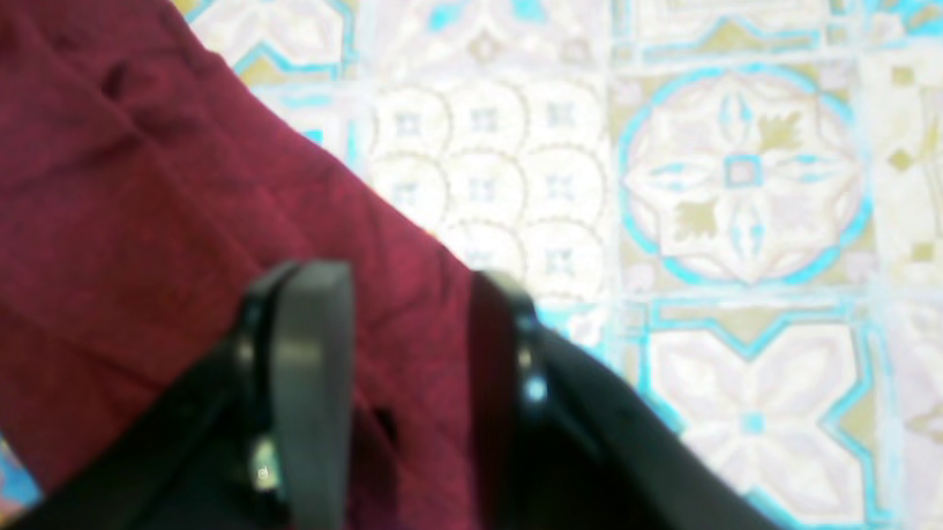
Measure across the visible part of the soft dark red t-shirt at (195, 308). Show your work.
True size ≈ 15.4 cm
Edge pixels: (8, 441), (366, 188)
Size in pixels = √((366 − 8)² + (441 − 188)²) = 438 px
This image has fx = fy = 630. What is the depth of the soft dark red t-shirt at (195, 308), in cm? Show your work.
Depth = focal length × true size ÷ size in pixels = 630 × 15.4 ÷ 438 = 22.2 cm
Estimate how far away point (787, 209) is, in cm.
22.2
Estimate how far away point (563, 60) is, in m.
0.239
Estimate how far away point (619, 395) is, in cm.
8.3
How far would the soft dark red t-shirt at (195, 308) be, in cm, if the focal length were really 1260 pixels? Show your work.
Depth = focal length × true size ÷ size in pixels = 1260 × 15.4 ÷ 438 = 44.3 cm
